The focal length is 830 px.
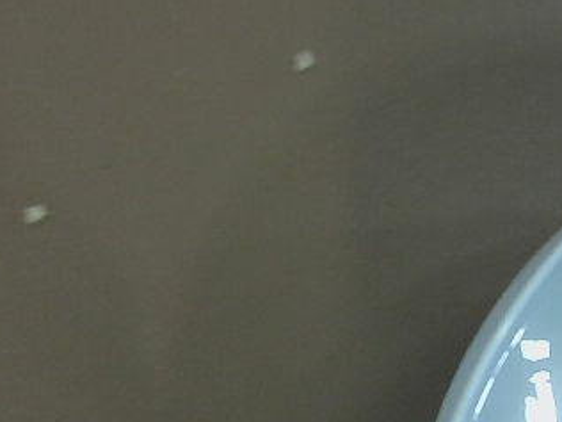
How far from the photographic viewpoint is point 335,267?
19.2 cm

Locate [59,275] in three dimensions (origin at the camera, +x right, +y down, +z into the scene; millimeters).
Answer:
(-47, 14, 184)

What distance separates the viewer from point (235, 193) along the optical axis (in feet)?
0.62

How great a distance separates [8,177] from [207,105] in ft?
0.15

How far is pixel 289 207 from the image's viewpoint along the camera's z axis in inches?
7.46

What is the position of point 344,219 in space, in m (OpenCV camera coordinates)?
(0.015, 0.002, 0.192)

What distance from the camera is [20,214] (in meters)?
0.18

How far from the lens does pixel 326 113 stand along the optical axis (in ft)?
0.62

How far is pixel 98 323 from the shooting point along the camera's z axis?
185mm

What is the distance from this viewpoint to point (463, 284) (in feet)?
0.65

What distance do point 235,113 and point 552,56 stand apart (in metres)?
0.08

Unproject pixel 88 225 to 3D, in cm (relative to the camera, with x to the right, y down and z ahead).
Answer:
(-4.2, 0.3, 18.4)

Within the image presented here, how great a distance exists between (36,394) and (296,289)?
2.35 inches

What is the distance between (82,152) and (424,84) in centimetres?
7.9

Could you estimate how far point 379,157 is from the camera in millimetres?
192

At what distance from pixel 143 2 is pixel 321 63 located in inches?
1.63

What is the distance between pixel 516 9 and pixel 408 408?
9.9cm

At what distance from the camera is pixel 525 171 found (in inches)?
7.80
